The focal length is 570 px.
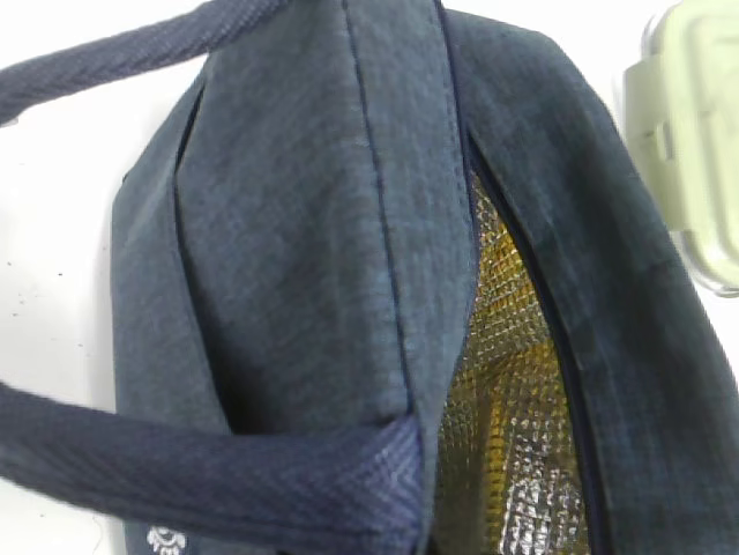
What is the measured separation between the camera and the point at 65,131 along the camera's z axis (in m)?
0.302

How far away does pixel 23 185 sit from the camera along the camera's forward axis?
289 millimetres

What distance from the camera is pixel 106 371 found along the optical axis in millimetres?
281

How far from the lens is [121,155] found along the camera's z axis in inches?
12.14

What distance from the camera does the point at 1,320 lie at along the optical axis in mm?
274

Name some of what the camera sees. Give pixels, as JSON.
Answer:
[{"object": "fabric", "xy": [301, 231]}]

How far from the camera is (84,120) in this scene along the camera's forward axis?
0.306 m

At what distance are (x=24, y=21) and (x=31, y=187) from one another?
0.304 ft

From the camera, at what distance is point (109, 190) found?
302 mm

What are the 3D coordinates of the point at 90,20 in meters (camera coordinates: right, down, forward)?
(-0.154, -0.132, 0.317)

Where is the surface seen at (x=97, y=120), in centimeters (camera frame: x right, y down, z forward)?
(-14.7, -7.4, 30.9)

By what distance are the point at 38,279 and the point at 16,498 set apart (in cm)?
10.1

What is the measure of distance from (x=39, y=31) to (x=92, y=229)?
0.371 ft

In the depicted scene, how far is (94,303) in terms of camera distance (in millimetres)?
287

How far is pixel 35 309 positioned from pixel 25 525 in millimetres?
98
